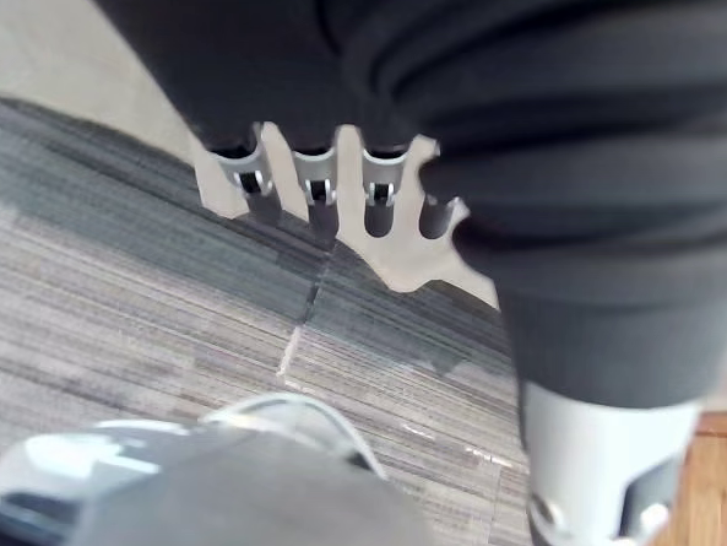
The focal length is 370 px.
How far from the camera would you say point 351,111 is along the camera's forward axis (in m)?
0.079

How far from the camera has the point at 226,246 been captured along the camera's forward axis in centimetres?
53.6

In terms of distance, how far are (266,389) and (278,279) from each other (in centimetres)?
15.8

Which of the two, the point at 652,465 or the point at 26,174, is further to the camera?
the point at 26,174

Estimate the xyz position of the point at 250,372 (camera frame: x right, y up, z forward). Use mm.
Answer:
(-155, -137, 508)

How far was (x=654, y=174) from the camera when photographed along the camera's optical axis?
0.044 meters

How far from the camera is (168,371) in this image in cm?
47.1

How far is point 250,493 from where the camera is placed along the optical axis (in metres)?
0.215

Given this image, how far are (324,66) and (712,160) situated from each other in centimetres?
5.8

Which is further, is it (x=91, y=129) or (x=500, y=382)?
(x=500, y=382)

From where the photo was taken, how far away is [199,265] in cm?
51.6

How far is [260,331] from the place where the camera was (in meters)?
0.526

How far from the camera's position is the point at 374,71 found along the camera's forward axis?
6.2 centimetres

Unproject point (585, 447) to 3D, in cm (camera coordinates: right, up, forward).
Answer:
(3.8, -3.0, 6.3)

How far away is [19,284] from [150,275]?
134mm

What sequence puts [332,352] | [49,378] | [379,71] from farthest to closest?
1. [332,352]
2. [49,378]
3. [379,71]

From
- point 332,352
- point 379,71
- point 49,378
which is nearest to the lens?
point 379,71

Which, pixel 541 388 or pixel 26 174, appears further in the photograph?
pixel 26 174

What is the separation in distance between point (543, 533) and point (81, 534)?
0.678 ft

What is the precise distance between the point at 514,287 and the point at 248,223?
53.8 cm

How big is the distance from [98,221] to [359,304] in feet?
1.225

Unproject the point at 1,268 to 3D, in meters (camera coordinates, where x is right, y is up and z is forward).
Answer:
(-0.421, 0.006, 0.432)

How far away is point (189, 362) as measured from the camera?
1.581ft
